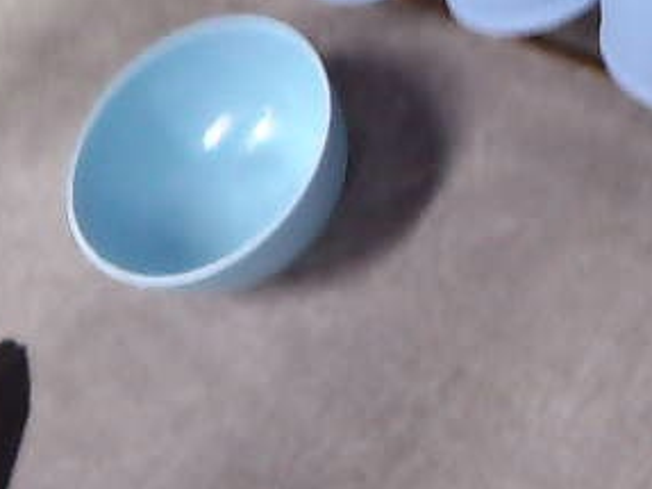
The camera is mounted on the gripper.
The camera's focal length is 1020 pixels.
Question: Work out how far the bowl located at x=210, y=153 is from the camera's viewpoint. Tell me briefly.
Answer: From where the picture was taken, the bowl located at x=210, y=153 is about 0.457 meters away.

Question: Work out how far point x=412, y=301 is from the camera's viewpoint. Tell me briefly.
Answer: From where the picture was taken, point x=412, y=301 is about 0.399 meters away.

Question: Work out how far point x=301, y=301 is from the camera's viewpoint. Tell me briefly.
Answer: From where the picture was taken, point x=301, y=301 is about 0.423 meters away.

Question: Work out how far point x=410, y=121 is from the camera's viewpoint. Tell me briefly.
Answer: From where the picture was taken, point x=410, y=121 is about 0.434 meters away.

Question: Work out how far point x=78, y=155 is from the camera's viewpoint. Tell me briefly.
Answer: From where the picture was taken, point x=78, y=155 is about 0.434 meters away.

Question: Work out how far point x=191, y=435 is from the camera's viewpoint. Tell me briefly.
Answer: From where the picture was taken, point x=191, y=435 is about 0.420 meters away.

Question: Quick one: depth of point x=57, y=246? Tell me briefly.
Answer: The range from the camera to point x=57, y=246 is 0.497 meters.

